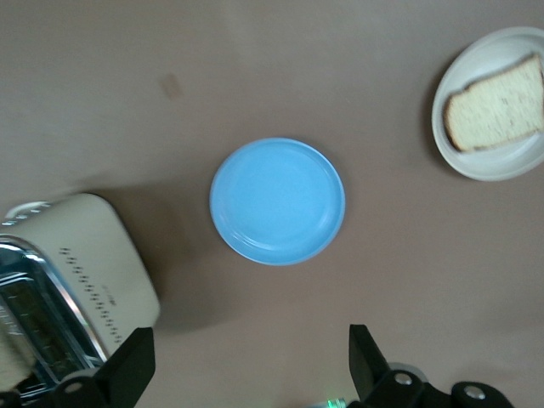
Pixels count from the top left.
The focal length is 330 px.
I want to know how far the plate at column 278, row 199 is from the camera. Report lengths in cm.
50.8 cm, roughly.
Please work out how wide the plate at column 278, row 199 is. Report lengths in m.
Maybe 0.201 m.
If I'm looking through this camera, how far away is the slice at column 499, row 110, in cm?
46.0 cm or so.
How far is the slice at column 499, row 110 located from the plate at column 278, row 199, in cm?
Around 33.9 cm, point to point.
